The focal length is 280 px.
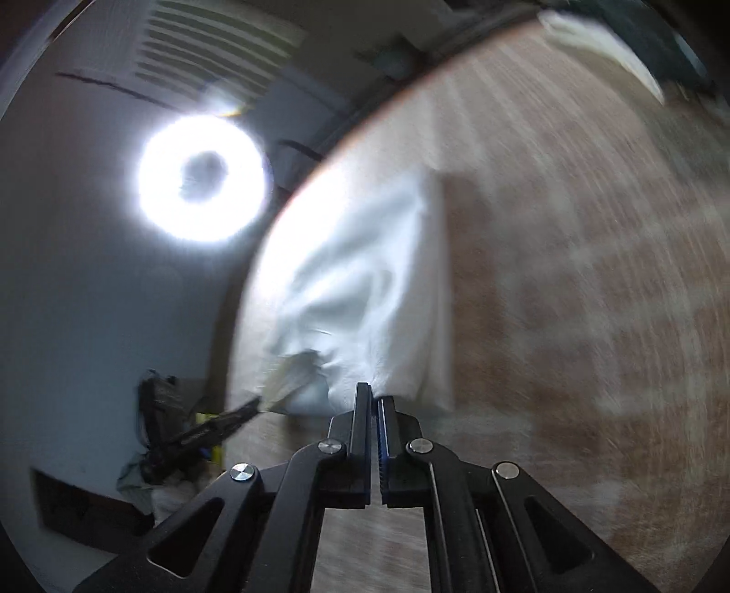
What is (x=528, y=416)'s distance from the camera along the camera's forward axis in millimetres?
113

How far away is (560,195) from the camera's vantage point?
0.407 ft

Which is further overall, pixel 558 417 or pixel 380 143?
pixel 380 143

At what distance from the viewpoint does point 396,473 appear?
0.073 meters

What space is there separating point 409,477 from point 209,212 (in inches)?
25.09

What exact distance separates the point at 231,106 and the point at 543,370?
1028 millimetres

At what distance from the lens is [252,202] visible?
558mm

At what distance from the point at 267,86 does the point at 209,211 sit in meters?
0.474

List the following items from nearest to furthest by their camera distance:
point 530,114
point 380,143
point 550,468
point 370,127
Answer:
1. point 550,468
2. point 530,114
3. point 380,143
4. point 370,127

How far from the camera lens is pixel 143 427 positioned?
220 millimetres

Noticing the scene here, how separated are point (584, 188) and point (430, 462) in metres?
0.161

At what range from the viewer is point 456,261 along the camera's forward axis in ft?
0.577

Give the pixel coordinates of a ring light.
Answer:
(203, 178)

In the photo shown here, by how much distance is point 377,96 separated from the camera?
68.8 centimetres

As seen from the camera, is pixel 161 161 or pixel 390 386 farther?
pixel 161 161

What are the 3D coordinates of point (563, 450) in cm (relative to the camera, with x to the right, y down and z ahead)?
(8.8, 6.0, 9.3)

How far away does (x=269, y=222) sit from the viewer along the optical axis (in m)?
0.634

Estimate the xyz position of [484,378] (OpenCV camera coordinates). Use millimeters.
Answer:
(63, 33, 138)
